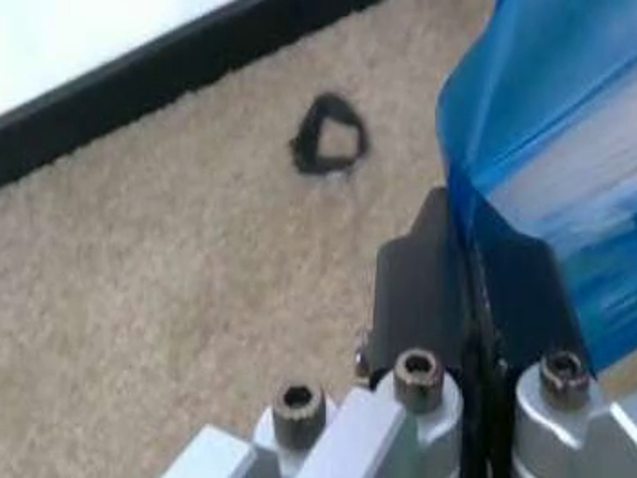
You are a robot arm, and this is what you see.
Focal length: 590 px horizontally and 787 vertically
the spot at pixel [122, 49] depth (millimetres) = 505
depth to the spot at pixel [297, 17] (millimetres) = 517
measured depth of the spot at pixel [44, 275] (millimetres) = 500
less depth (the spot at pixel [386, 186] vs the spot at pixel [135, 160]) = spot at pixel [386, 186]
